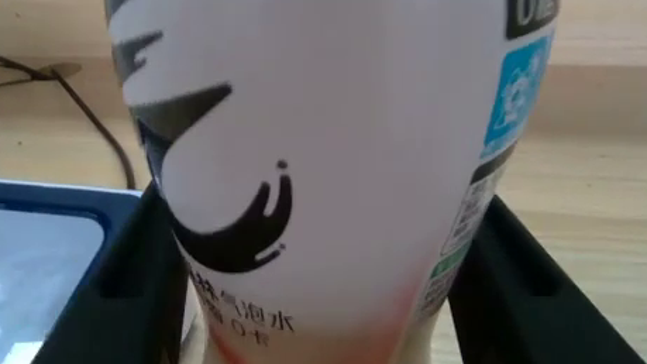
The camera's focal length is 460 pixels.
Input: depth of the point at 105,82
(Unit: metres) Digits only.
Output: 0.42
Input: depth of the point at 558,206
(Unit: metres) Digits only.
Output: 0.28
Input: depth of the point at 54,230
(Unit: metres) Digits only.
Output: 0.15
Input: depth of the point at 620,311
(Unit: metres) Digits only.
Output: 0.22
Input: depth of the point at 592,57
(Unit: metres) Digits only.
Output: 0.42
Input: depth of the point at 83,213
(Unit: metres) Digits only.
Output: 0.16
